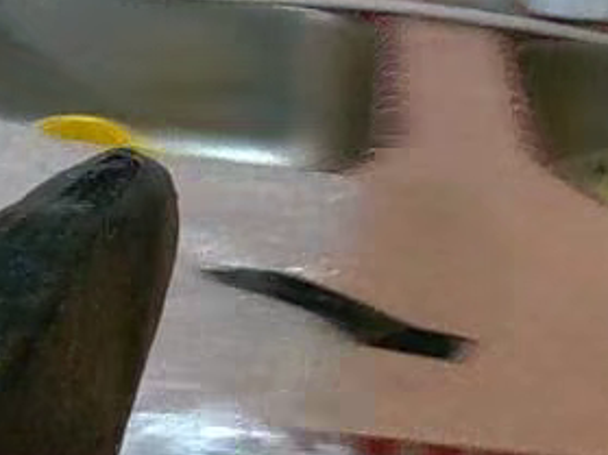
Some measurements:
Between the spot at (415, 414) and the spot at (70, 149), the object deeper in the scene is the spot at (70, 149).
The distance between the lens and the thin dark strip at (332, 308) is 306 millimeters.
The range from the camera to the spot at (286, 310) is 297 millimeters.
